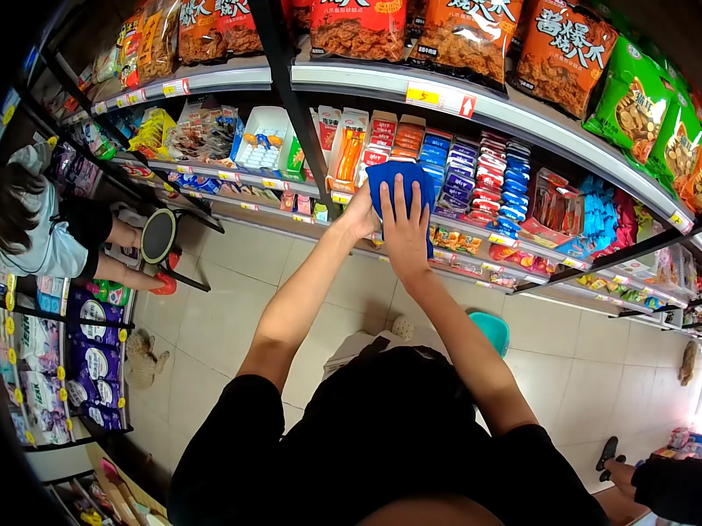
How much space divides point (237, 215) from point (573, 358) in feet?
7.539

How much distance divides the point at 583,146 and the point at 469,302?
1.185 m

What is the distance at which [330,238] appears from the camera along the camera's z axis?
0.413 m

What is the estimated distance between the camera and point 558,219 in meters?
0.513

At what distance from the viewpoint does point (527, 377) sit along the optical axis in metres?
1.131

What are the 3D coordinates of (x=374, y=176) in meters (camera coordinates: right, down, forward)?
(0.037, -0.143, 0.432)

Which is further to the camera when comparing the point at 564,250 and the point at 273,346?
the point at 564,250

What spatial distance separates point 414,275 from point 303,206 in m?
0.684

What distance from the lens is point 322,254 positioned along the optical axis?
400 mm

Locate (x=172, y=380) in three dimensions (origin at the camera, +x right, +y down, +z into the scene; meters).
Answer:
(-1.242, 0.788, 1.398)

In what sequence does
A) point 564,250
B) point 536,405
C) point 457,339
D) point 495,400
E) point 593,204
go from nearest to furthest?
1. point 495,400
2. point 457,339
3. point 593,204
4. point 564,250
5. point 536,405

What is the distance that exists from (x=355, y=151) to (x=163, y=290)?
5.095ft

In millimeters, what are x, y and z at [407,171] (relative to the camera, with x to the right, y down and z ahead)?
(95, -158, 434)

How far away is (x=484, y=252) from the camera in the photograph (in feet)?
3.023

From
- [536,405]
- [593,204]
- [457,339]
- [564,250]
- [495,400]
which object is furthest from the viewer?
[536,405]

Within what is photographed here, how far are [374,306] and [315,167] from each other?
903mm

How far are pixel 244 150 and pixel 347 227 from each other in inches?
22.22

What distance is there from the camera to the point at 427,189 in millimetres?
450

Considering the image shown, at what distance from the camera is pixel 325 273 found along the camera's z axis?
0.397 m

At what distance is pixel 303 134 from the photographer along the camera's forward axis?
49.0 centimetres

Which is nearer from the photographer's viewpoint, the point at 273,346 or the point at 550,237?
the point at 273,346

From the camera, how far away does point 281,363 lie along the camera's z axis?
0.304m
